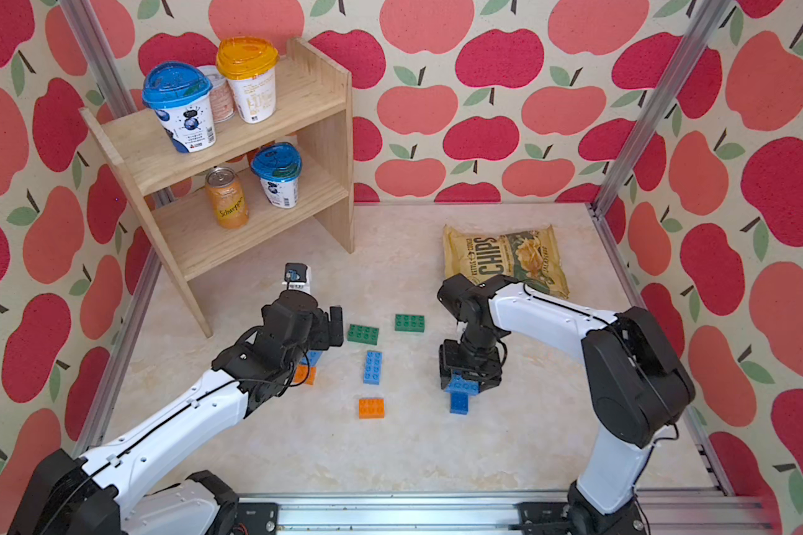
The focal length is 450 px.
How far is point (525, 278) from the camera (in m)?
1.008
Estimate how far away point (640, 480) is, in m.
0.589
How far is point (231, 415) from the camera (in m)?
0.550
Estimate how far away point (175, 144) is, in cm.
69.2
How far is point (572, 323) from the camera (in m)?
0.553
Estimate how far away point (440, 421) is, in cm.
87.4
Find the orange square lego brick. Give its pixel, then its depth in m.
(368, 408), 0.871 m
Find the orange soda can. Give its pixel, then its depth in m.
(226, 194), 0.818 m
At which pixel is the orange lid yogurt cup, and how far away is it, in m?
(255, 99), 0.722 m
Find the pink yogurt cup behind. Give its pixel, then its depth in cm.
(226, 112), 76.0 cm
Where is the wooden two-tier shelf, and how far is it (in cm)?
(314, 120), 78.5 cm
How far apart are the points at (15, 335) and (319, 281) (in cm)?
58.0
